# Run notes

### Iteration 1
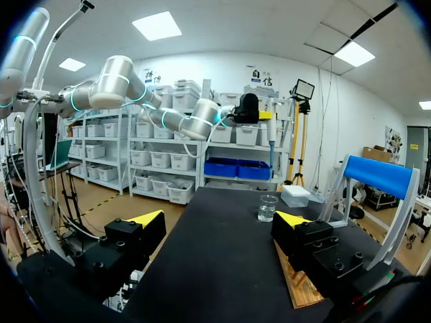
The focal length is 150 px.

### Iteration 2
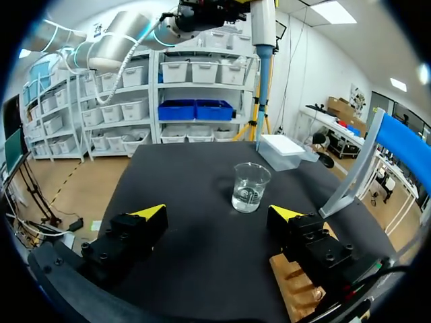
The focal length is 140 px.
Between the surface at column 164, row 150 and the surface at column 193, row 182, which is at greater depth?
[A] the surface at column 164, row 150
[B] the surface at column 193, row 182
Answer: A
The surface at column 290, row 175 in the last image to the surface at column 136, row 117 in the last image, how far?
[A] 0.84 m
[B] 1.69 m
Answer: B
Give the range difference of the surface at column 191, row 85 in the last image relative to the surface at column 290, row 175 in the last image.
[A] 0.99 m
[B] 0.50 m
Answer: A
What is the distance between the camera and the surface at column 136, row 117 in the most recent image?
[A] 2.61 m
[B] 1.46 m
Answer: B
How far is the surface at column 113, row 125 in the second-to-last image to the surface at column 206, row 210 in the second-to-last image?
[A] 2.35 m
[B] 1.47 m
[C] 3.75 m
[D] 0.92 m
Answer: A
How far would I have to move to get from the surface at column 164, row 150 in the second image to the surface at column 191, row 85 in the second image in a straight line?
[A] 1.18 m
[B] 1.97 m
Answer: A
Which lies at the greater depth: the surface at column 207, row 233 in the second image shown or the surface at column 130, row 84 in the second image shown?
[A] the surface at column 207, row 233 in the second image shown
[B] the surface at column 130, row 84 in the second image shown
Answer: B
